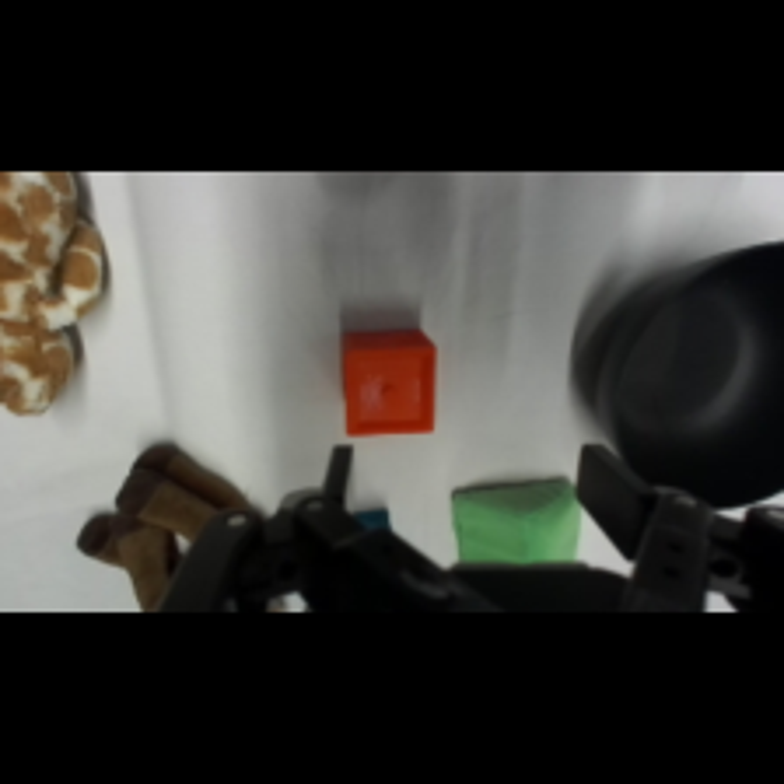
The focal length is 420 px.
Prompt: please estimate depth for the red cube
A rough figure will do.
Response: Relative to the camera, the red cube sits at a depth of 25 centimeters.

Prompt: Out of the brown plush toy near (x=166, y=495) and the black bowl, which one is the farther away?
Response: Given the brown plush toy near (x=166, y=495) and the black bowl, the farther one from the lens is the black bowl.

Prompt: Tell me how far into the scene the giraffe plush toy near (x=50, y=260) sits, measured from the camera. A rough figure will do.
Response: From the look of it, the giraffe plush toy near (x=50, y=260) is 24 centimeters from the camera.

